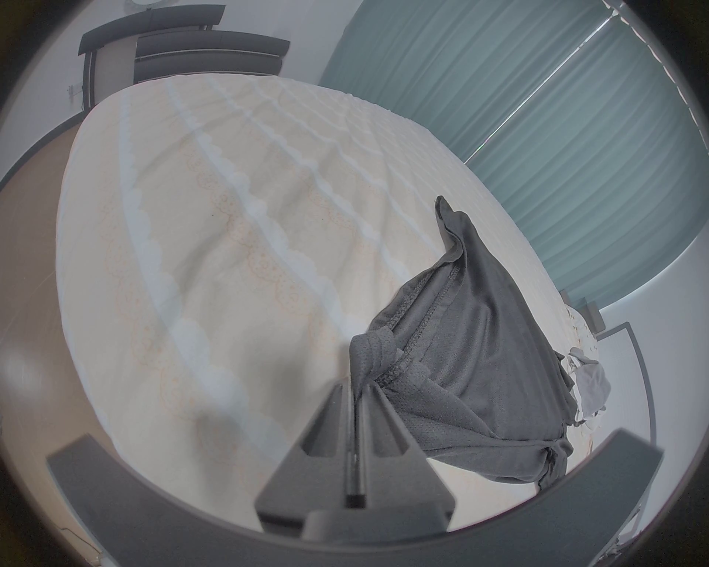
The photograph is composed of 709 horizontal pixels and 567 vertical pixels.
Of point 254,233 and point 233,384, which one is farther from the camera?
point 254,233

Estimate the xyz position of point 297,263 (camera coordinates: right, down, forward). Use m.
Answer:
(-0.037, -0.014, 0.123)

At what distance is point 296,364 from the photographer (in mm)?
93

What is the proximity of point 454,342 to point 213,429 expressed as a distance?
0.170m

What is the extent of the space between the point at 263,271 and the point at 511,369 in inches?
10.53

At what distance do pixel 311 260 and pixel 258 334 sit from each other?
0.059 meters

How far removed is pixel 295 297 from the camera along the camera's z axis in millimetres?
112

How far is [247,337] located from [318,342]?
3.9 cm

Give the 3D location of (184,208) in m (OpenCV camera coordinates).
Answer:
(-0.111, -0.050, 0.096)

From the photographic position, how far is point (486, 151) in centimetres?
103.6

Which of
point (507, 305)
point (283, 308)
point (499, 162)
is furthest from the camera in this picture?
point (499, 162)

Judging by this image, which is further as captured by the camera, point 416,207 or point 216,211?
point 416,207

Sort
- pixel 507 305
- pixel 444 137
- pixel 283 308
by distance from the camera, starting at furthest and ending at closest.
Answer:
pixel 444 137
pixel 507 305
pixel 283 308

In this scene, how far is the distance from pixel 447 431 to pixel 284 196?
21.1 centimetres

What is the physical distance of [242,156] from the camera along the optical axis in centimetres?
13.9

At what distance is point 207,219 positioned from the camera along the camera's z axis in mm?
102

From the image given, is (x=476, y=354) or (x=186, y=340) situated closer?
(x=186, y=340)

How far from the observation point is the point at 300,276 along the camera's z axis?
120 millimetres

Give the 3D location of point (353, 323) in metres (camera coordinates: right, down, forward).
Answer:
(0.000, 0.025, 0.122)

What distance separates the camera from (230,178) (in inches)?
4.86

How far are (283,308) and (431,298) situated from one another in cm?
11.5

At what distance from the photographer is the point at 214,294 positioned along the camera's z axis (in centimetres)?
8.9

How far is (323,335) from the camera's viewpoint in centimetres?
10.9
